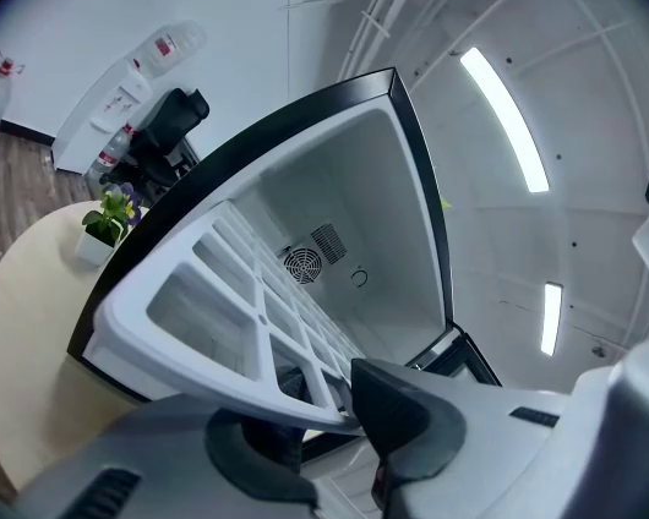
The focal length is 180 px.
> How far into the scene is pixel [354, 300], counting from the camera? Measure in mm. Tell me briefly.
Close to 463 millimetres.
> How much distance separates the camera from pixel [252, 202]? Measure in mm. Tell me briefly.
That's 308 millimetres.
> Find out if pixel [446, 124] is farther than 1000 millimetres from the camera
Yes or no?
yes
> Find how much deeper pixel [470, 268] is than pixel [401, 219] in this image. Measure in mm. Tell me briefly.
Pixel [470, 268] sits 3126 millimetres further back.
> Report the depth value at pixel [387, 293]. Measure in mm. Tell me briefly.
Estimated at 432 millimetres.
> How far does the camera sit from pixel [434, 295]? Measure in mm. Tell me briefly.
The depth is 259 millimetres.
